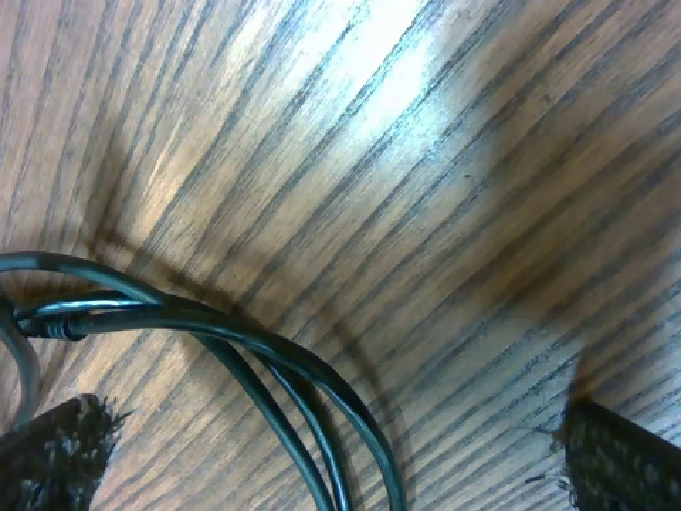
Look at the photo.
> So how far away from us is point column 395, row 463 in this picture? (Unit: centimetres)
Approximately 11.1 cm.
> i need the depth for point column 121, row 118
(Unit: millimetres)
Approximately 101 mm.
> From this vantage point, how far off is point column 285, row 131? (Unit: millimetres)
Approximately 90 mm.
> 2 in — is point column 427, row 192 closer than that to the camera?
Nope.
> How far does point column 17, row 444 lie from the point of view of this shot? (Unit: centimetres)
Approximately 6.9 cm.
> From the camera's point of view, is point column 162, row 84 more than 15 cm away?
Nope.
